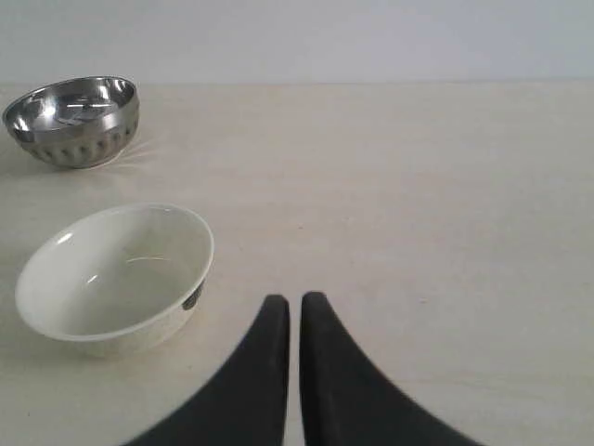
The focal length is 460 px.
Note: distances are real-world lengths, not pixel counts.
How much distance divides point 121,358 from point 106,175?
246 millimetres

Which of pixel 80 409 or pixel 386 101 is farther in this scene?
pixel 386 101

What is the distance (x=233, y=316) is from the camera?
1.077 ft

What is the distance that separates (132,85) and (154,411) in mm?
388

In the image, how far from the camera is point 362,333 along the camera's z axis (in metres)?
0.311

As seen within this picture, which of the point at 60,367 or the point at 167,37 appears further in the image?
the point at 167,37

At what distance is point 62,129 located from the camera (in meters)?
0.467

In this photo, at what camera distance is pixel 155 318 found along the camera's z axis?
0.904 ft

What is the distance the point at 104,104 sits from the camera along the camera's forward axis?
0.572m

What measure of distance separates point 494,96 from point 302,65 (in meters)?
0.261

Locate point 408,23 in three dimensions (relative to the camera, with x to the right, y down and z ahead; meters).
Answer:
(0.149, -0.238, 0.606)

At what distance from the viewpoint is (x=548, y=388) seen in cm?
27.5

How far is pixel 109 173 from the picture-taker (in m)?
0.494

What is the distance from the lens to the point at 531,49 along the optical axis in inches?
23.79

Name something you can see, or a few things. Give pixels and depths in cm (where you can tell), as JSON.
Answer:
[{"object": "fluted bowl", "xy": [75, 119]}, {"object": "white bowl", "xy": [116, 276], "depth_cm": 35.3}]

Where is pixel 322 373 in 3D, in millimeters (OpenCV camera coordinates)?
(5, 29, 80)

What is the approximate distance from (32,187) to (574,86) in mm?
661

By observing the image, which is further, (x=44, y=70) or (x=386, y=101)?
(x=44, y=70)
